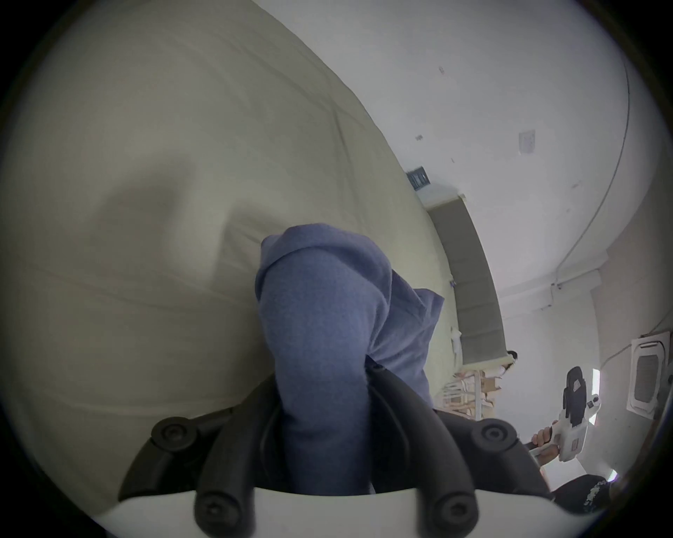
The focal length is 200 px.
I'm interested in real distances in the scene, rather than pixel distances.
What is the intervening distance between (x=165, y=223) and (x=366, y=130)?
0.673 meters

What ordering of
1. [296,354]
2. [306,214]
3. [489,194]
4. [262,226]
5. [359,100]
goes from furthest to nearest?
[489,194] > [359,100] > [306,214] > [262,226] > [296,354]

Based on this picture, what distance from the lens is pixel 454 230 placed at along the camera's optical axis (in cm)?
125.2

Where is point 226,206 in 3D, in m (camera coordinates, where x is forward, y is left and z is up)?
(0.109, 0.070, 0.040)

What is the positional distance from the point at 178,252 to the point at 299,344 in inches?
3.02

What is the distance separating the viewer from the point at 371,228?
0.975 feet

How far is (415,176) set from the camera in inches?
46.03

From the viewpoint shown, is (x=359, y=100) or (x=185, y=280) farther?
(x=359, y=100)

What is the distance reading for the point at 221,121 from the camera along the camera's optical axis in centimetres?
11.3

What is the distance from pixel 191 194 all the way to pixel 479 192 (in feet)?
5.713

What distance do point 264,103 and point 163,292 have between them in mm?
214

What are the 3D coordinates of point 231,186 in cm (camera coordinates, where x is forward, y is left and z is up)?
(11.5, 7.1, 5.6)

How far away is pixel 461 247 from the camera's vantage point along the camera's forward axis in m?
1.181

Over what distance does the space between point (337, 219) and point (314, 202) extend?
0.120ft

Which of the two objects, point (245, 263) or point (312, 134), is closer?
point (245, 263)

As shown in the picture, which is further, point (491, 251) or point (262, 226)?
point (491, 251)

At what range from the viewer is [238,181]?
0.395 ft

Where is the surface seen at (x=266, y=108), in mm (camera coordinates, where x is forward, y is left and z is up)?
(160, 76, 174)

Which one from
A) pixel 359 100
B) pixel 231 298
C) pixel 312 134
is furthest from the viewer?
pixel 359 100

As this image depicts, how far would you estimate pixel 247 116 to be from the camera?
0.136 metres

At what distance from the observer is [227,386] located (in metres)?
0.081

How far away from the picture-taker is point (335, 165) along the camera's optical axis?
0.255 meters

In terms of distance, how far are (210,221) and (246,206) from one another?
0.031m
